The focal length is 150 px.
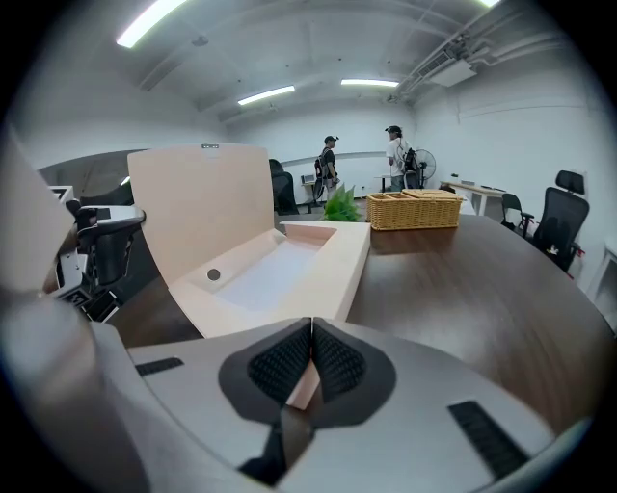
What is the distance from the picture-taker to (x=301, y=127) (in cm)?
341.4

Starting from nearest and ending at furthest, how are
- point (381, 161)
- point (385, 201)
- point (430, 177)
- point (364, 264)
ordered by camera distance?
point (364, 264) < point (385, 201) < point (430, 177) < point (381, 161)

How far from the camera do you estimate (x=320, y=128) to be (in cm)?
340.2

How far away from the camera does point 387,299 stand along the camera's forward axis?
0.606 feet

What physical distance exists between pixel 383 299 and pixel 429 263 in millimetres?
143

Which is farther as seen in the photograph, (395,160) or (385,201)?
(395,160)

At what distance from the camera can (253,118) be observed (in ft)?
10.78

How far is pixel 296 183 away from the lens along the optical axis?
4.25 m

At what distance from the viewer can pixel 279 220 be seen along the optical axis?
67.6 cm

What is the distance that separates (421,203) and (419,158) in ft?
13.91

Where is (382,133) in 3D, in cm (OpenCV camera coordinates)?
(200.2, -324.2, 328.3)

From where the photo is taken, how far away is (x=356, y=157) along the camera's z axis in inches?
147.20

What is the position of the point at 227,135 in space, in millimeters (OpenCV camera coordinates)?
(-2593, -3430, 3436)

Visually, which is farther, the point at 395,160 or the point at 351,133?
the point at 351,133

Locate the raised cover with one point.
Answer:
(198, 208)

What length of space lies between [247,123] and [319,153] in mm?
2391

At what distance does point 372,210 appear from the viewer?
1.305 feet

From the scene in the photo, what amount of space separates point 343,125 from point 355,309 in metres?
4.74
